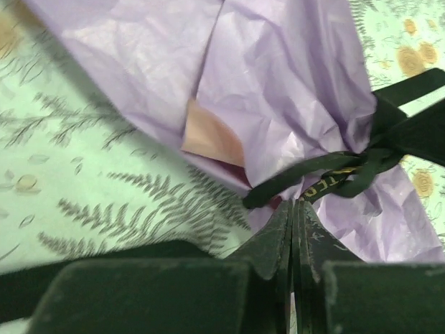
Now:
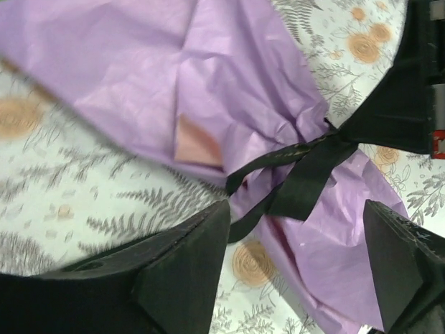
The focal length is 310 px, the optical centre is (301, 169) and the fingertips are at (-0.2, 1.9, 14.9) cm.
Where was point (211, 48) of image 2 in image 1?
[259, 9]
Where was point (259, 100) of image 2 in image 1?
[308, 89]
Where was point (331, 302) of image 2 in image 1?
out of view
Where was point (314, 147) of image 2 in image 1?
[365, 161]
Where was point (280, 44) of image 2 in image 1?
[343, 30]
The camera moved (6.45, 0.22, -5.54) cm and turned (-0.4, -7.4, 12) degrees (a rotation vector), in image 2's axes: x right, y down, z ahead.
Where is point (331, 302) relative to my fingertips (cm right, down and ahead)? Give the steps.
In image 1: out of view, so can't triangulate
Estimated depth ≈ 25.2 cm
Right of the camera = (x − centre x) × depth / focal length = (331 − 301) × 25.2 / 310 = 2.4 cm
Down from the camera = (y − centre y) × depth / focal length = (302 − 169) × 25.2 / 310 = 10.8 cm
Offset = (right, down, depth) − fingertips = (2.4, 10.8, 25.2) − (-0.2, 1.9, 14.9) = (2.6, 8.9, 10.3) cm
Would the fingertips close on that exact spot? no
